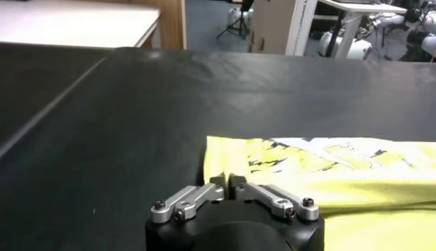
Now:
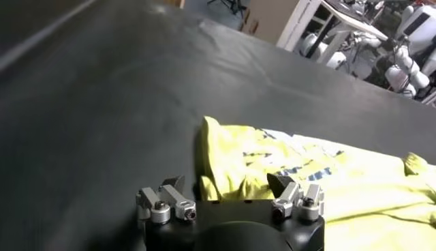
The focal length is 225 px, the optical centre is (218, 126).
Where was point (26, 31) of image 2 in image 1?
[43, 106]
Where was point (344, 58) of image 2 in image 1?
[369, 45]
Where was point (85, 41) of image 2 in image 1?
[89, 101]
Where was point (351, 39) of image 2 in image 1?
[368, 24]
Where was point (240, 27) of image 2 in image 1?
[249, 49]
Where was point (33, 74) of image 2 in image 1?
[46, 138]
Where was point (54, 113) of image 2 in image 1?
[61, 166]
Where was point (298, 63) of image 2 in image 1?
[297, 64]
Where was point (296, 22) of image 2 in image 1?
[298, 26]
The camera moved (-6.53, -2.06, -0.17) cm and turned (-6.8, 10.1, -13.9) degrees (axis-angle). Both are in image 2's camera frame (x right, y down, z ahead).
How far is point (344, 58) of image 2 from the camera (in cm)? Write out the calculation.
Same point in image 1: (369, 45)
Lens distortion: small
Corrected for the turn = (369, 45) rotated by (6.8, -10.1, 13.9) degrees = (338, 56)
Shift in x = 338 - 344 = -6 px, too small to triangulate
Estimated depth ≈ 275.6 cm
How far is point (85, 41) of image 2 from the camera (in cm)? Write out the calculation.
Same point in image 1: (89, 101)
Lens distortion: small
Corrected for the turn = (89, 101) rotated by (6.8, -10.1, 13.9) degrees = (40, 28)
Shift in x = 40 - 85 = -45 px
Pixels from centre = 40 - 218 = -178 px
Depth = (focal length · move right - pixels from centre · move ahead) / shift = (225 · (-6.53) - (-178) · (-0.17)) / (-45) = (-1469.25 - 30.26) / (-45) = -1499.51 / (-45) = 33.3 cm
